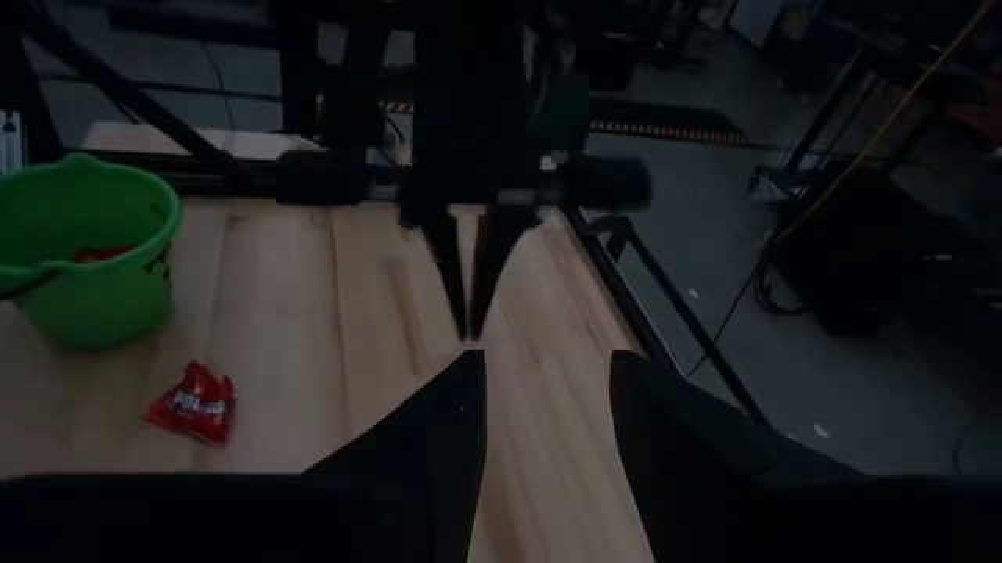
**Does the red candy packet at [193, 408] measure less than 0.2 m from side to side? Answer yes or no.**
Yes.

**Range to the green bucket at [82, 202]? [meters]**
~0.507 m.

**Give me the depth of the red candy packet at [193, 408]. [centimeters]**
~47.3 cm.

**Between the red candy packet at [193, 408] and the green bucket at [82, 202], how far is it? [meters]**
~0.242 m.

